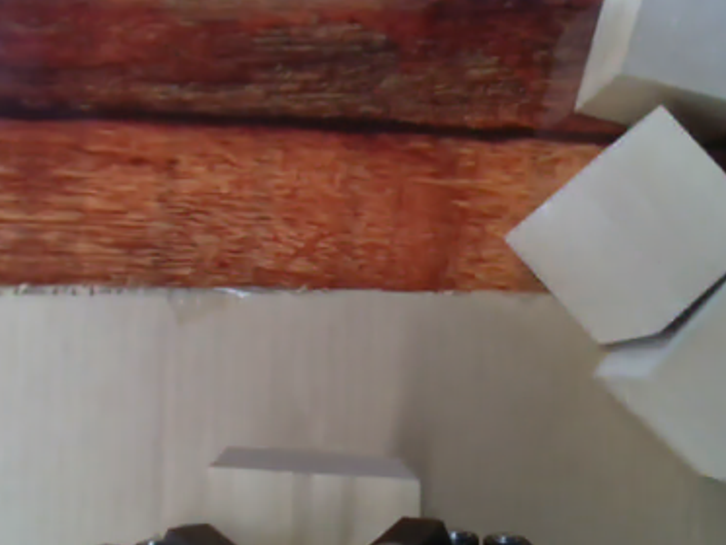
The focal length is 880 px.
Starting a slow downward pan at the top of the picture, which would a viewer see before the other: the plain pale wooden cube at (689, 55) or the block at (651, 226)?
The plain pale wooden cube
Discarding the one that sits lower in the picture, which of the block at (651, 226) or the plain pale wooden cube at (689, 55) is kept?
The plain pale wooden cube
